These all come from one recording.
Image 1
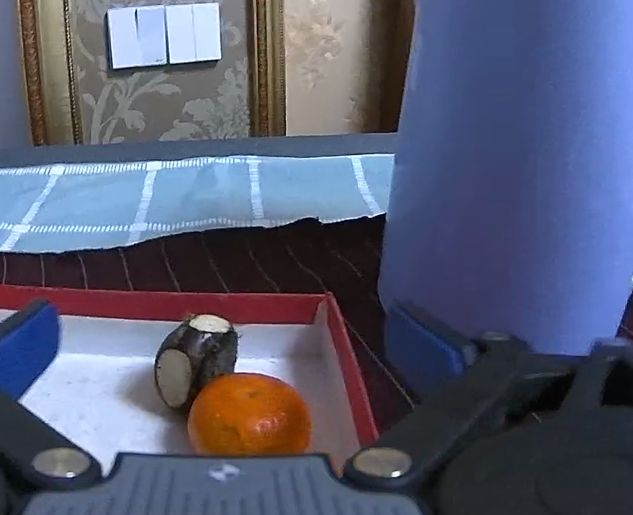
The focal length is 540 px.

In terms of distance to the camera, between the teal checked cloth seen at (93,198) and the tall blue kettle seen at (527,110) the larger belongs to the teal checked cloth.
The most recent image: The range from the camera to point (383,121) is 1059 millimeters.
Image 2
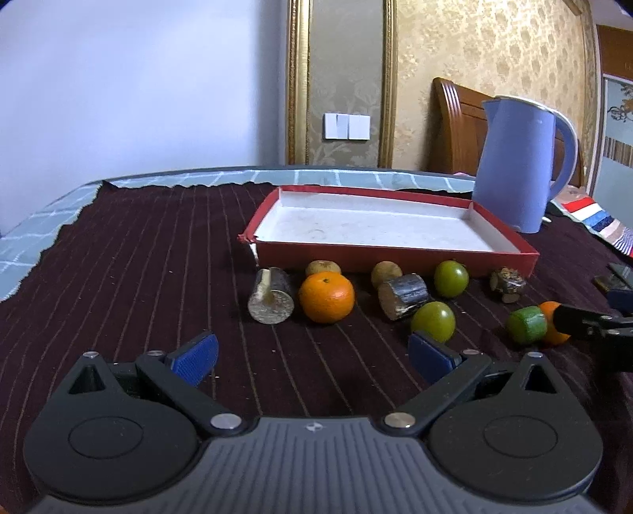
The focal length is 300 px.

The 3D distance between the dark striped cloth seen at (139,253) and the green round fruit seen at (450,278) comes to 343 millimeters.
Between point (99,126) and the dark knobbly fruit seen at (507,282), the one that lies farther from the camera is point (99,126).
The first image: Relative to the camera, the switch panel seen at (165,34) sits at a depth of 748 millimeters.
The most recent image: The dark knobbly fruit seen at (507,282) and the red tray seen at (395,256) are 119 millimeters apart.
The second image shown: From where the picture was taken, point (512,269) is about 260 millimeters away.
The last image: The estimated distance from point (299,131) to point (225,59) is 370 millimeters.
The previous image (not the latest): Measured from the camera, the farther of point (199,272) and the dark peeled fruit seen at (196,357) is point (199,272).
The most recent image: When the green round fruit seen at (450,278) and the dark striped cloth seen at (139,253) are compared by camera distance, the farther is the dark striped cloth.
